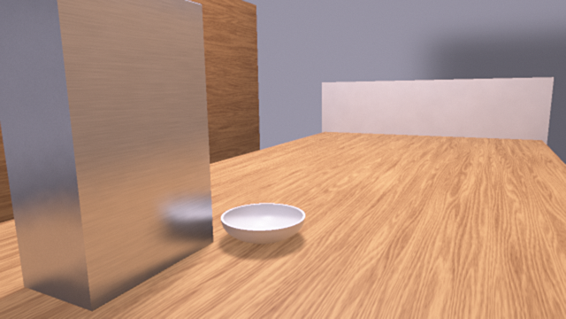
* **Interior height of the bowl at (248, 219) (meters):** 0.020
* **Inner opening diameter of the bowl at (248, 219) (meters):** 0.083
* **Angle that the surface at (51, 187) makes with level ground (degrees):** 90
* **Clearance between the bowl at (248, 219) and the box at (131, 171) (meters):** 0.009
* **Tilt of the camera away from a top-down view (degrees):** 80
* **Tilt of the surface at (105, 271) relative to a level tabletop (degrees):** 90
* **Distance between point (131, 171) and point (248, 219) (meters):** 0.168
